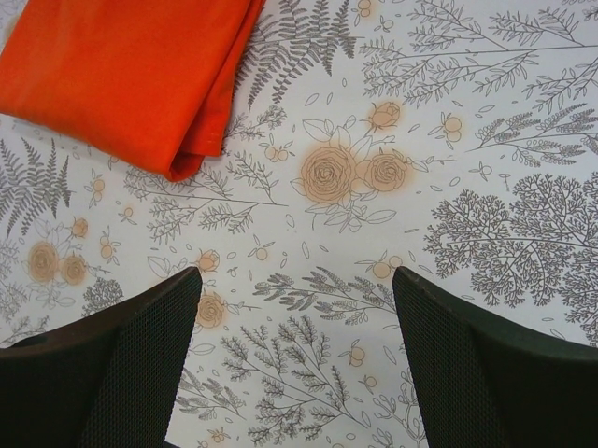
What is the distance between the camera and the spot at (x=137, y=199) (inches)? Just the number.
12.4
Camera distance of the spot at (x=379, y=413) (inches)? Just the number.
9.7
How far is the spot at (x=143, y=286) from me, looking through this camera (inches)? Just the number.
12.2
